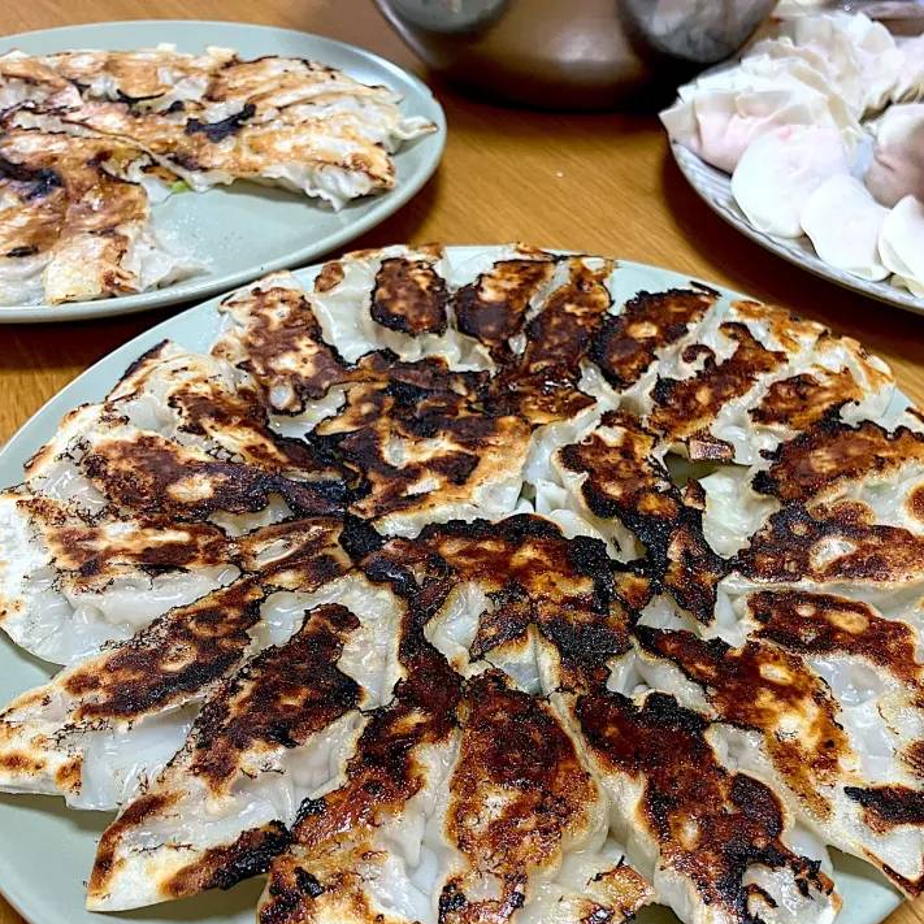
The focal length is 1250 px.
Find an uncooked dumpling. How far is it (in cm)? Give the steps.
Position in the image: (740, 120)
Edges: (671, 134), (825, 102)
Apparent size = √((825 - 671)² + (134 - 102)²) = 157 px
True size ≈ 8.6 cm
Distance = focal length · true size / apparent size = 1250 · 8.6 / 157 = 68.5 cm
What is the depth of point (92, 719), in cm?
41.1
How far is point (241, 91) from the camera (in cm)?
73.5
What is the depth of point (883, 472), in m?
0.494
